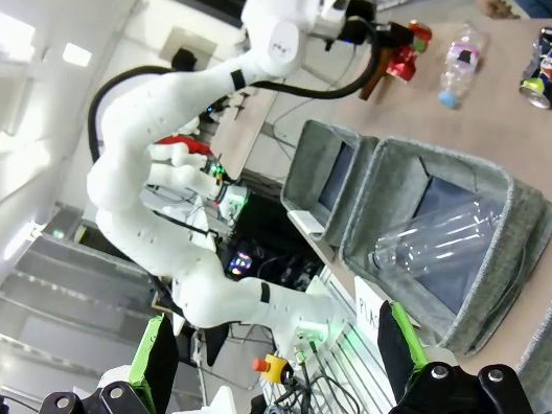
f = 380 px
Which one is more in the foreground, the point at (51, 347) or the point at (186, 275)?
the point at (186, 275)
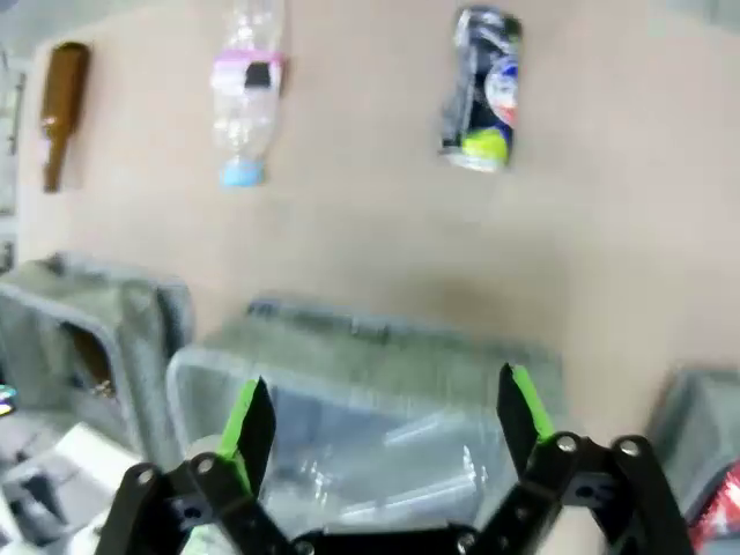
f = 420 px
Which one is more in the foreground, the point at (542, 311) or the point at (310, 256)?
the point at (542, 311)
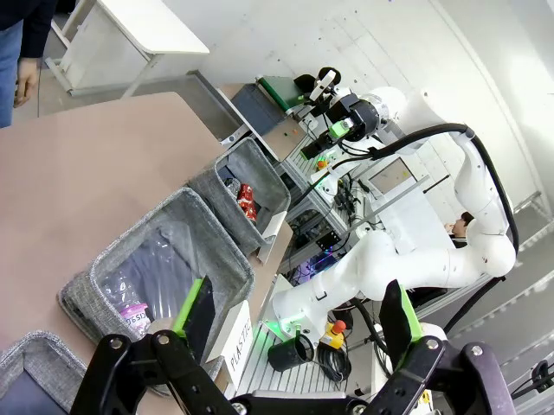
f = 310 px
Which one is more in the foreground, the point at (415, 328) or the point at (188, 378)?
the point at (188, 378)
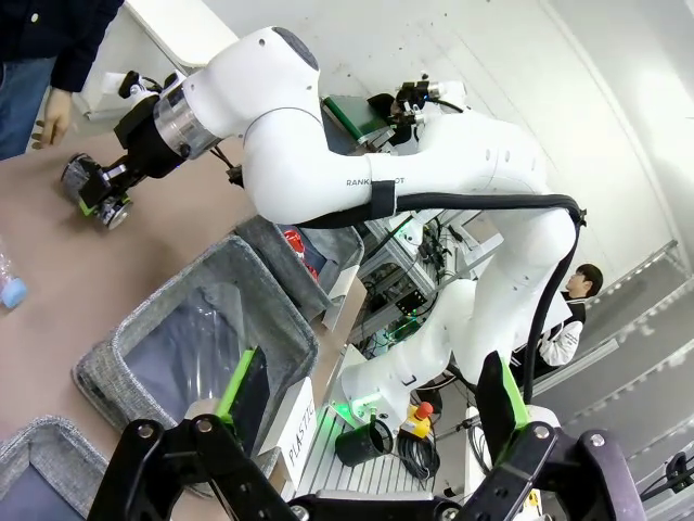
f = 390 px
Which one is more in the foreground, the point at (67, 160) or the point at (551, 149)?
the point at (67, 160)
